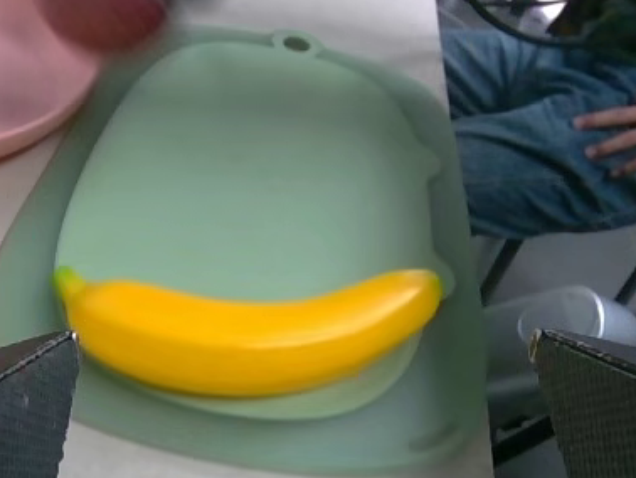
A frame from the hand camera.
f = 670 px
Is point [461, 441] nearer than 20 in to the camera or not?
Yes.
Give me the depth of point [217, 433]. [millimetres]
In camera coordinates, point [217, 433] has a depth of 227 mm.
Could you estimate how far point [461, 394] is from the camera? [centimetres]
In camera coordinates, point [461, 394] has a depth of 26.6 cm.
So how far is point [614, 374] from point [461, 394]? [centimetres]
Taking depth into account, point [614, 374] and point [461, 394] are 18.8 cm apart.
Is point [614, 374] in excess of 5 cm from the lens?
Yes.
